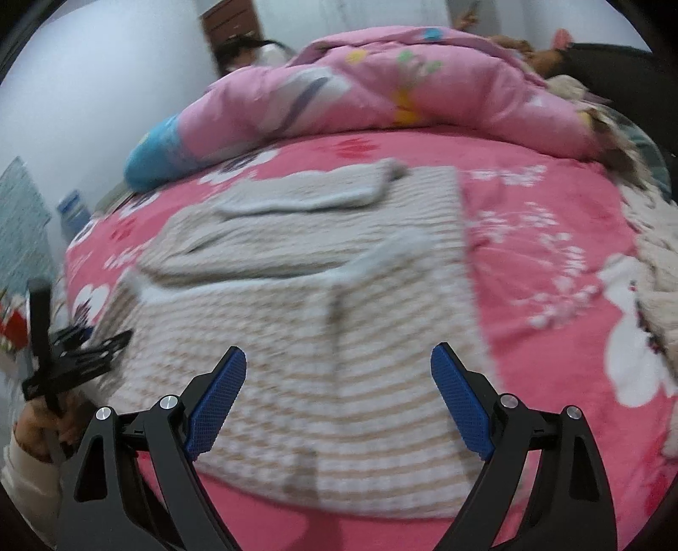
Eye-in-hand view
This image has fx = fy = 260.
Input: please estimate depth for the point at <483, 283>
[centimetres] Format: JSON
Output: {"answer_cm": 20}
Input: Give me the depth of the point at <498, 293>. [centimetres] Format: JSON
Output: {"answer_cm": 19}
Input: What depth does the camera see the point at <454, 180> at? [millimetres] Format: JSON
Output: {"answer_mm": 260}
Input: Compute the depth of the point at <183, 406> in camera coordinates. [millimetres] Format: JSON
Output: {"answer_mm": 65}
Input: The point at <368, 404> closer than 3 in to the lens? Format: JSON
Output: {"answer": false}
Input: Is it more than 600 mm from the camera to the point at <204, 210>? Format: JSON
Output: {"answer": false}
